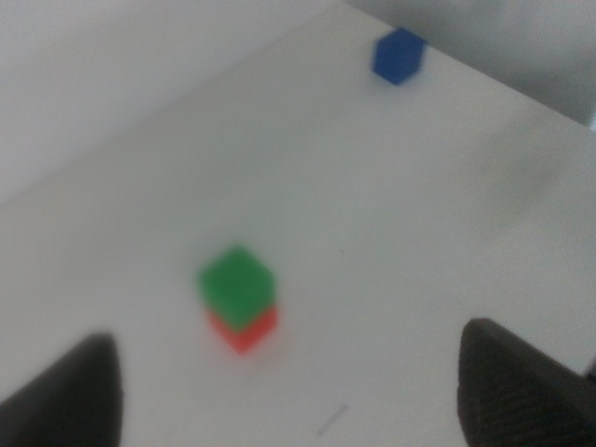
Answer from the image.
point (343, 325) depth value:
58.2cm
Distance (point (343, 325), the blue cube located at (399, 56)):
39.1cm
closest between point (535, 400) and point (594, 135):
Point (535, 400)
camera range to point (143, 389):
55.4cm
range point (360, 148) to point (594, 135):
28.7cm
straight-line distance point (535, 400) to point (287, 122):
70.3cm
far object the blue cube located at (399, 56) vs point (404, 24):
Point (404, 24)
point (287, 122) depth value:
77.0cm
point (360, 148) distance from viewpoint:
73.0cm
